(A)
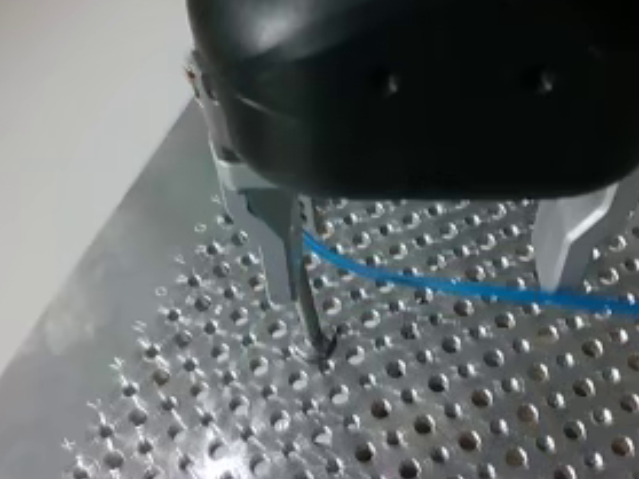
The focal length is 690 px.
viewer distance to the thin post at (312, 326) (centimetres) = 31.1
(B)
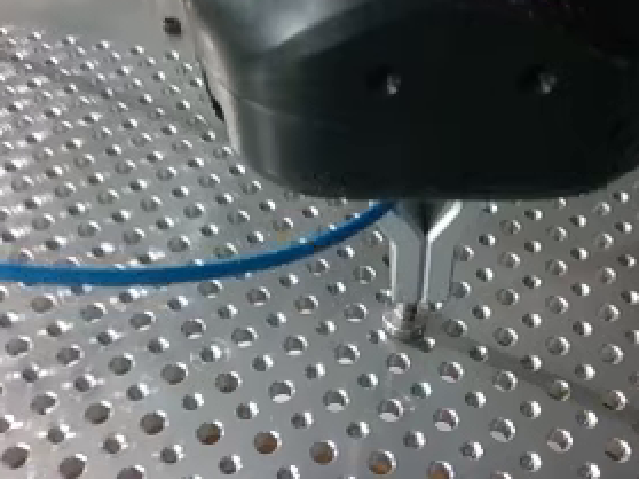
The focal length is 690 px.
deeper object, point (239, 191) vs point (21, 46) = point (21, 46)
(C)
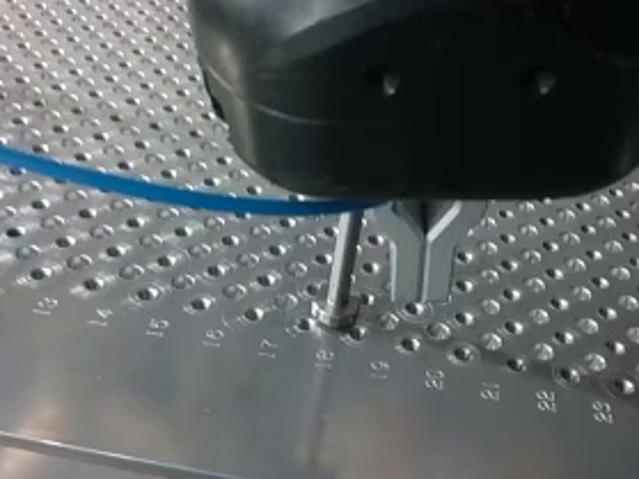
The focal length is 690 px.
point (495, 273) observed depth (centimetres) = 29.7
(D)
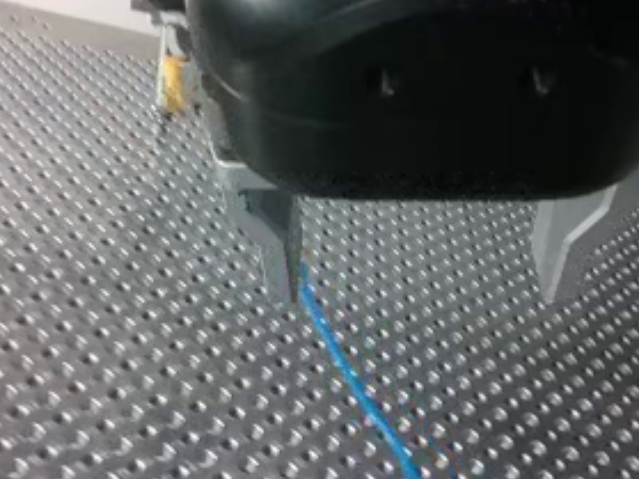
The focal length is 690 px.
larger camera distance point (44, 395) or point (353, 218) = point (353, 218)
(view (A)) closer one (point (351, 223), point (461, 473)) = point (461, 473)
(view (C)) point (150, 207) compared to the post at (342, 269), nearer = post at (342, 269)
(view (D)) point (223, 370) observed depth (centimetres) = 39.4
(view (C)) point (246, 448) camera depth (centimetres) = 21.5
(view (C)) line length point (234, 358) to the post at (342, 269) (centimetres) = 4.9
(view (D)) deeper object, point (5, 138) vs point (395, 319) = point (5, 138)
